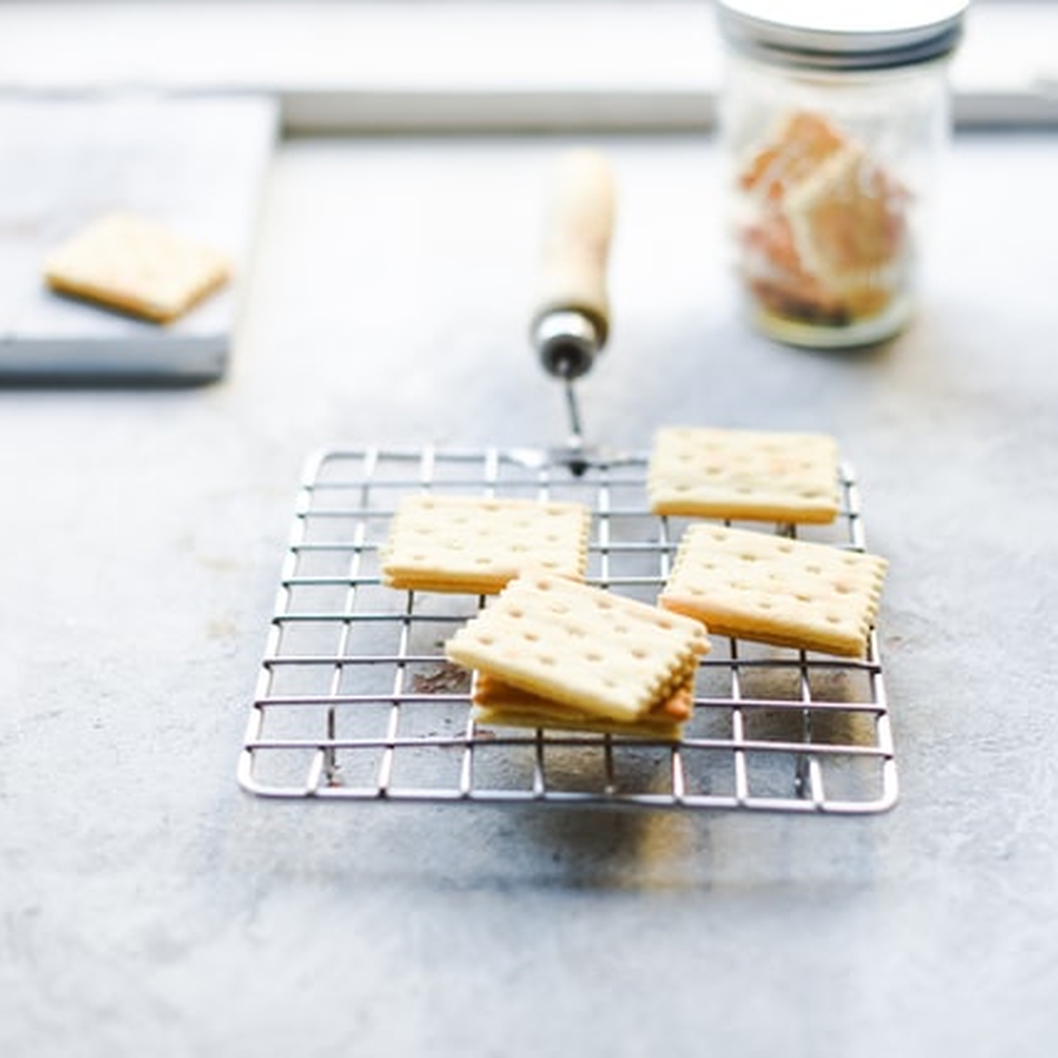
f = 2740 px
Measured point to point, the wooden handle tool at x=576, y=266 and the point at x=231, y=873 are 24.2 cm apart.
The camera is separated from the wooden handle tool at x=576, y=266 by 89.0 cm.
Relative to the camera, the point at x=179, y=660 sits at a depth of 83.5 cm.
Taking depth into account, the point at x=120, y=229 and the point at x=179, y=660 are 22.2 cm apart.
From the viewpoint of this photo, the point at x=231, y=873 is 76.1 cm away.
